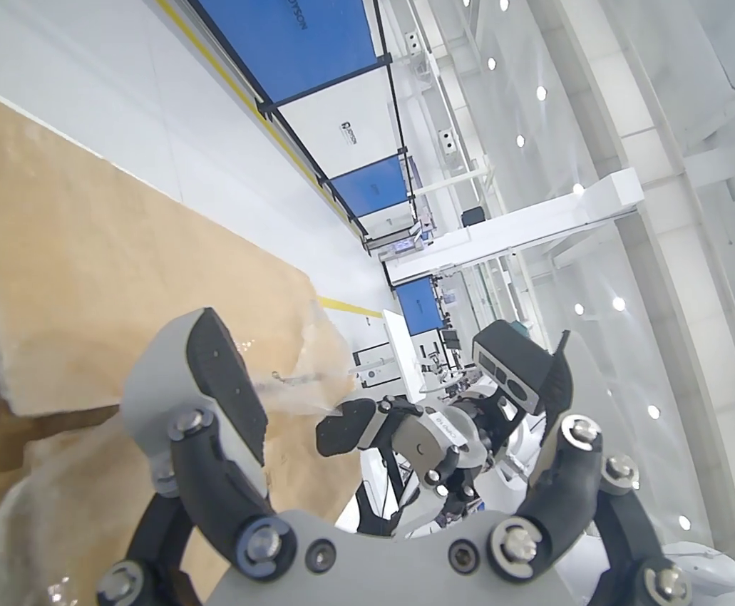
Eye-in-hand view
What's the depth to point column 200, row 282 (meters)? Its depth is about 0.194 meters.
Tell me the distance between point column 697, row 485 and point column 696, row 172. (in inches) Straight line: 176.6 inches.
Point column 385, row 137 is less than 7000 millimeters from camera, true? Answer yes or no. Yes.
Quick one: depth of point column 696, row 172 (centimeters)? It's 391.4 centimeters away.
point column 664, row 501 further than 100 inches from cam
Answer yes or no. Yes.
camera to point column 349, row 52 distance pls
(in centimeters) I'd estimate 246.1 centimeters.
